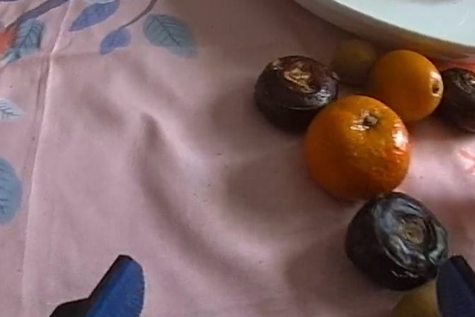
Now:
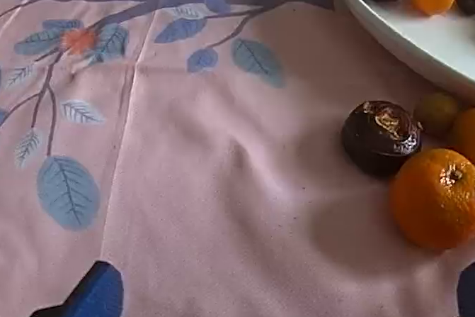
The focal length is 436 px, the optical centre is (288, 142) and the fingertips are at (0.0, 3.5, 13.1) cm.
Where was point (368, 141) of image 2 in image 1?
[278, 97]
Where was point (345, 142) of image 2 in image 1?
[258, 101]
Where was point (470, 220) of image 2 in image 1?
[389, 166]
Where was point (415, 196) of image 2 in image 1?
[328, 147]
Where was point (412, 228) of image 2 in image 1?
[327, 180]
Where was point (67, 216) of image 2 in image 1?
out of view
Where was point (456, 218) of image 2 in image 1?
[372, 165]
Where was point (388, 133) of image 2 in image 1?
[299, 87]
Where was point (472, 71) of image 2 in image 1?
[390, 15]
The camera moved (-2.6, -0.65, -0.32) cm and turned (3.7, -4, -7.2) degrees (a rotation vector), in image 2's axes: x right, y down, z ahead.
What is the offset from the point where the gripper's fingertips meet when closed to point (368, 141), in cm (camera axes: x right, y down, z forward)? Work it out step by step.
Match in image 1: (278, 97)
Lens distortion: small
Corrected for the turn = (278, 97) rotated by (-3.7, 4, 7.2) degrees = (312, 126)
Disparity in x = 312 - 368 = -56 px
Pixels from centre = 312 - 288 = 24 px
Depth = (focal length * move right - pixels from centre * move ahead) / disparity = (436 * (-2.6) - 24 * (-0.32)) / (-56) = (-1133.6 - (-7.68)) / (-56) = -1125.92 / (-56) = 20.1 cm
Right of the camera = (x - centre x) * depth / focal length = (368 - 288) * 20.1 / 436 = 3.7 cm
Down from the camera = (y - centre y) * depth / focal length = (141 - 142) * 20.1 / 436 = 0.0 cm
From the fingertips = (right, down, depth) - fingertips = (3.7, 0.0, 20.1) - (0.0, 3.5, 13.1) = (3.7, -3.5, 7.0) cm
Between the fingers? no
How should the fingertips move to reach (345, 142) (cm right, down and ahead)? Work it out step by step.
Match in image 1: (258, 101)
Lens distortion: small
Corrected for the turn = (258, 101) rotated by (-3.7, 4, 7.2) degrees = (292, 128)
Disparity in x = 292 - 345 = -53 px
Pixels from centre = 292 - 288 = 4 px
Depth = (focal length * move right - pixels from centre * move ahead) / disparity = (436 * (-2.6) - 4 * (-0.32)) / (-53) = (-1133.6 - (-1.28)) / (-53) = -1132.32 / (-53) = 21.4 cm
Right of the camera = (x - centre x) * depth / focal length = (345 - 288) * 21.4 / 436 = 2.8 cm
Down from the camera = (y - centre y) * depth / focal length = (142 - 142) * 21.4 / 436 = 0.0 cm
From the fingertips = (right, down, depth) - fingertips = (2.8, 0.0, 21.4) - (0.0, 3.5, 13.1) = (2.8, -3.5, 8.3) cm
Between the fingers? no
